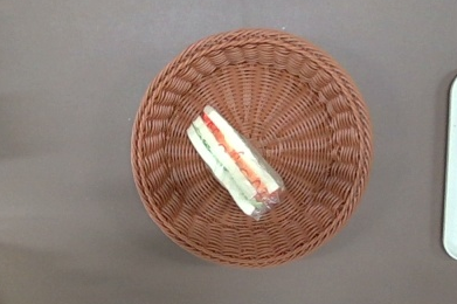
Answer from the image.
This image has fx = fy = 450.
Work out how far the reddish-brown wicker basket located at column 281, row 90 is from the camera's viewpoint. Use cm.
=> 57.7 centimetres
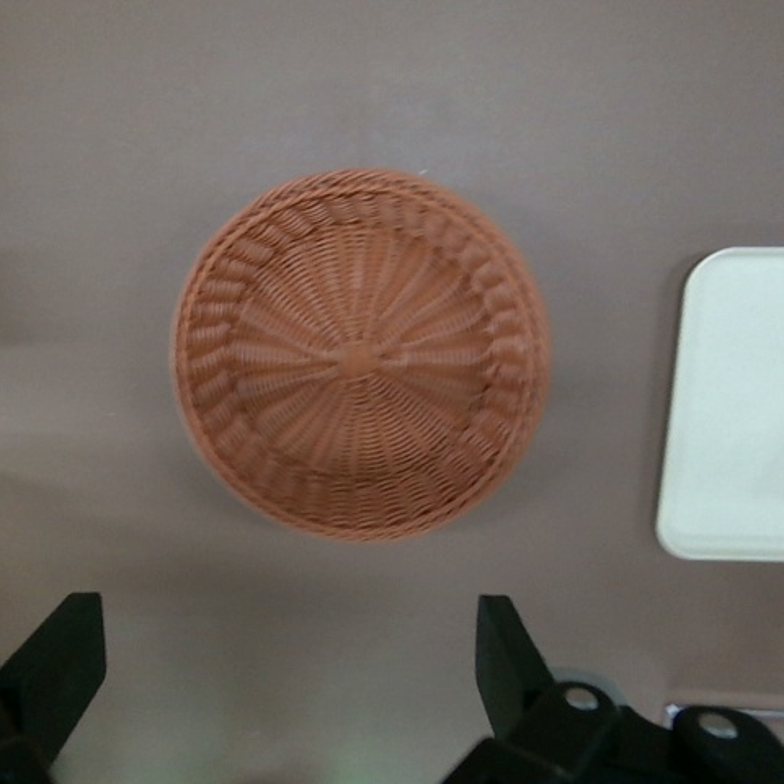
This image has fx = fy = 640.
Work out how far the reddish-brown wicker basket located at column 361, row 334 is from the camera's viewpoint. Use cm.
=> 53.2 centimetres
